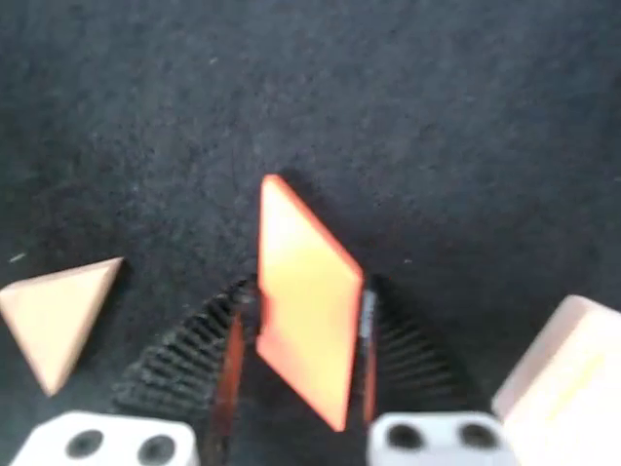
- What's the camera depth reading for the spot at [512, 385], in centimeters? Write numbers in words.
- thirteen centimetres
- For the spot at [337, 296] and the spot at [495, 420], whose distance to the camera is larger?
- the spot at [337, 296]
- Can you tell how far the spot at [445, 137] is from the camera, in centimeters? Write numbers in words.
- eleven centimetres
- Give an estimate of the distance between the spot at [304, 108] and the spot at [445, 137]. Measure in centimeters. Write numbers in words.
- three centimetres
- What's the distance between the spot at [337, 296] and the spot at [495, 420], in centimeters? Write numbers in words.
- five centimetres
